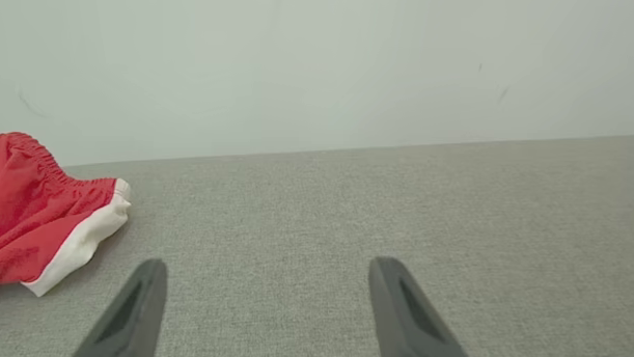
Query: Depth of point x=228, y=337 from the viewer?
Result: 9.6 inches.
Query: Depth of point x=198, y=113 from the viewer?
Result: 24.9 inches.
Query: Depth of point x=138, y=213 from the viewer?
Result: 14.4 inches.
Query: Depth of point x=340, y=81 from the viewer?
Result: 25.0 inches.
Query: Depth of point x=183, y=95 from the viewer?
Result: 24.5 inches.
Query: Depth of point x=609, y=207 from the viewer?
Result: 14.0 inches.
